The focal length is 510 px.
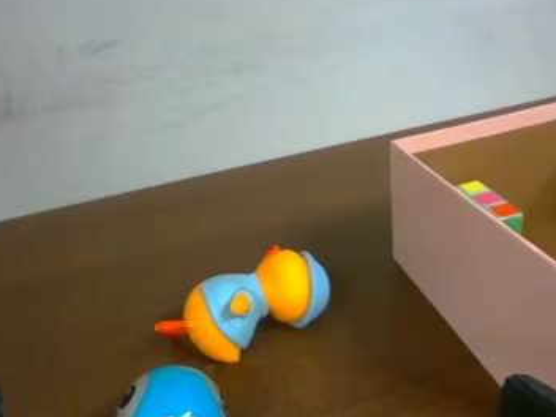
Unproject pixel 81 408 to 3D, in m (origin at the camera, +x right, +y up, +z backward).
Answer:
(-0.129, -0.131, -0.326)

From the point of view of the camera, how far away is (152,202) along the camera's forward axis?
58.2 cm

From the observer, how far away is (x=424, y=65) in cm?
63.4

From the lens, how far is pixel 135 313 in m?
0.409

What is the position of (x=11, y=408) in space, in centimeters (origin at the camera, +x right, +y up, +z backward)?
(-18.0, -13.5, -33.4)

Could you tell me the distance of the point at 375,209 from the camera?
50.2 cm

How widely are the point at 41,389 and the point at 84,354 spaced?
0.123 ft

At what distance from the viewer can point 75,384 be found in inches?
13.61

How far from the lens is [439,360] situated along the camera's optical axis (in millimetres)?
323

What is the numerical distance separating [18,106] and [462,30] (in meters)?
0.517

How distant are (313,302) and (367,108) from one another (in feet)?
1.178

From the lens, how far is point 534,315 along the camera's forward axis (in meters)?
0.252

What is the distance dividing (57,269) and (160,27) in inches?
10.76

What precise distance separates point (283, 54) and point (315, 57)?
0.125 feet

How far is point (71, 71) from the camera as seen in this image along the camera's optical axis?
54.4 centimetres

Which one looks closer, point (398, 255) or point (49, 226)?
point (398, 255)

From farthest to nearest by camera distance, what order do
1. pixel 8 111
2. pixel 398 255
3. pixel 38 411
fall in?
pixel 8 111 > pixel 398 255 > pixel 38 411

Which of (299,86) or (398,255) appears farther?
(299,86)

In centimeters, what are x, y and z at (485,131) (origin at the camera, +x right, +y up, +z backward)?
(15.2, 5.6, -38.5)

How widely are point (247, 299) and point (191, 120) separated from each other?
327 mm

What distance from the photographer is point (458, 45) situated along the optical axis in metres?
0.633

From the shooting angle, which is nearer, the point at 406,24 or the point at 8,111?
the point at 8,111

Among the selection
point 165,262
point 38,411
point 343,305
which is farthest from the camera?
point 165,262
